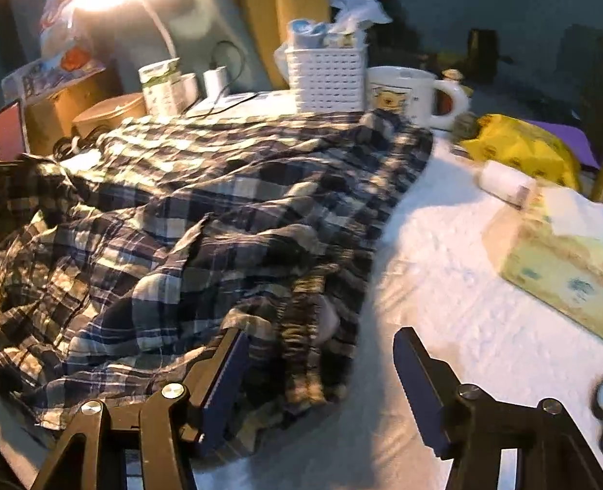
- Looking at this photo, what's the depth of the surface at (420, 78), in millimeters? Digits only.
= 325
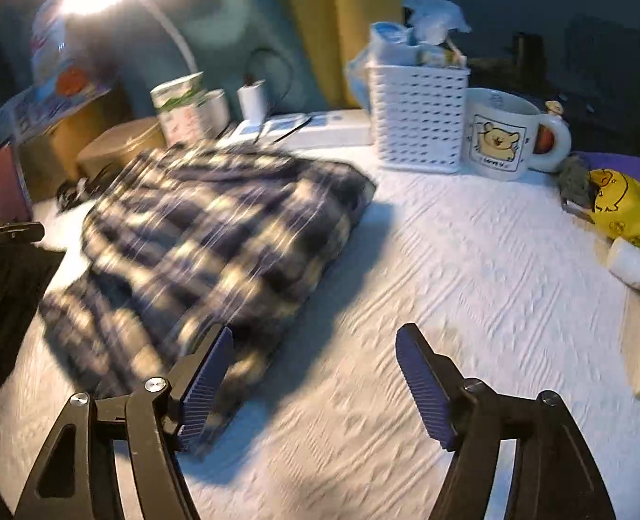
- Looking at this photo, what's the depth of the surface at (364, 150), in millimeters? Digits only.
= 328
